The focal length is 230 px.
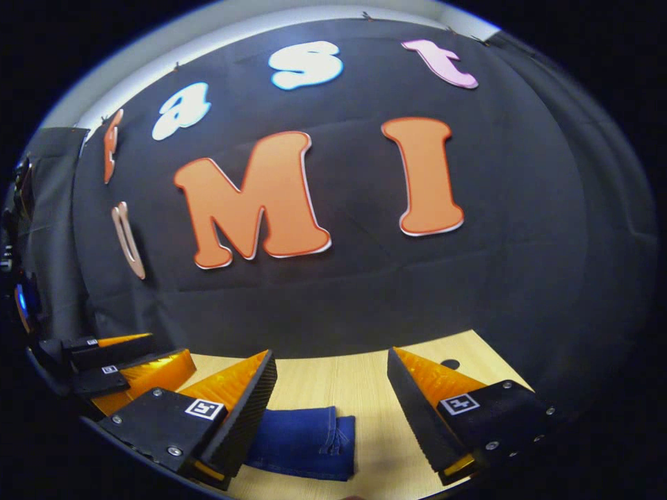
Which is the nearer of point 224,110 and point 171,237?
point 224,110

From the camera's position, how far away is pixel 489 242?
471mm

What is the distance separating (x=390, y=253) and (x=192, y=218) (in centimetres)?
47.9

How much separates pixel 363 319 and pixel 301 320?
0.161 meters

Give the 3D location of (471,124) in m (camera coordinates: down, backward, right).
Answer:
(-0.359, -0.389, 0.349)

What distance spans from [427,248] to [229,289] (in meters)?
0.498

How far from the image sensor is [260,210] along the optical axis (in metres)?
0.452

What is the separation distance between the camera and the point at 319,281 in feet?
1.654

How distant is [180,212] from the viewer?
1.489 feet

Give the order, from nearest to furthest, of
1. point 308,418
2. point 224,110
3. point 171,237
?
point 308,418, point 224,110, point 171,237

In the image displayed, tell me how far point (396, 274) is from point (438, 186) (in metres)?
0.250

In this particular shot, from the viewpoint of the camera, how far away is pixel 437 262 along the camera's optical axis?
48.8 cm

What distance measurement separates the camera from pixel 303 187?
0.441 meters

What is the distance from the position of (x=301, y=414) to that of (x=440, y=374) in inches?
15.84

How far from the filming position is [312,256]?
1.590ft

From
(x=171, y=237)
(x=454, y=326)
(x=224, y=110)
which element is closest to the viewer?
(x=224, y=110)

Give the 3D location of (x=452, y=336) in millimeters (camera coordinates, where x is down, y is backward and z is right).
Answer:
(300, -567, 372)

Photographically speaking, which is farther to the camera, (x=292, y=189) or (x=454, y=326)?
(x=454, y=326)

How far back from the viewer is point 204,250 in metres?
0.480

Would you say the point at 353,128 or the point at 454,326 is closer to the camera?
the point at 353,128

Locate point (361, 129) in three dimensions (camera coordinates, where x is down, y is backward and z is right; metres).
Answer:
(-0.293, -0.408, 0.062)

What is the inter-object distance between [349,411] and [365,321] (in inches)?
10.56

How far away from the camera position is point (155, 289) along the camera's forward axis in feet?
1.740
